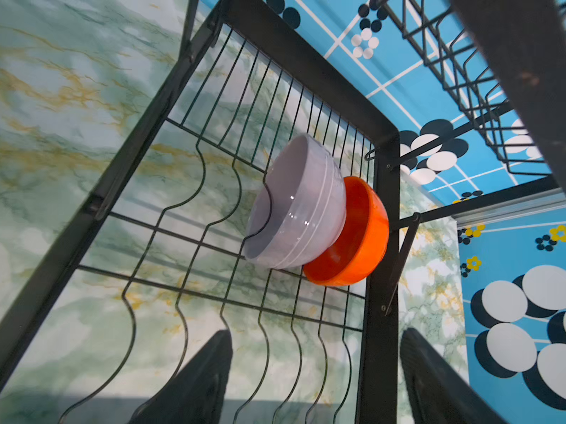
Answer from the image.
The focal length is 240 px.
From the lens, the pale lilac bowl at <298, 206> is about 16cm away.
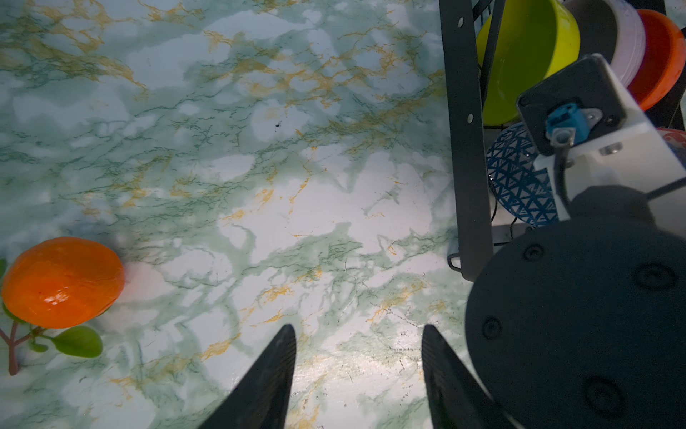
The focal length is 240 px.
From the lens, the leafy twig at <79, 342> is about 20cm away.
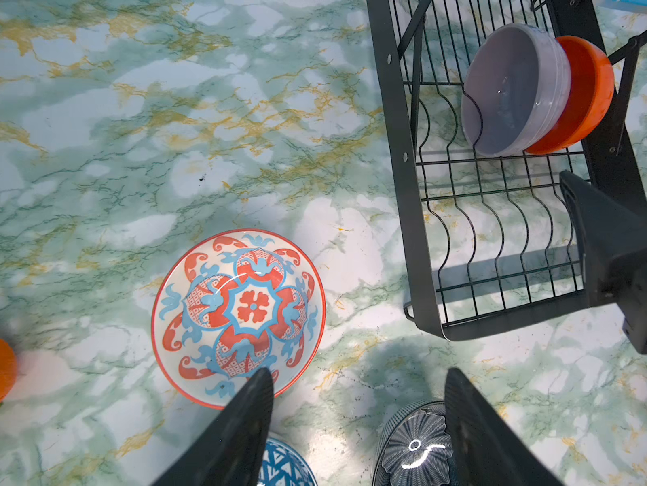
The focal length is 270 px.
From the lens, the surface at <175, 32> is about 29cm away.
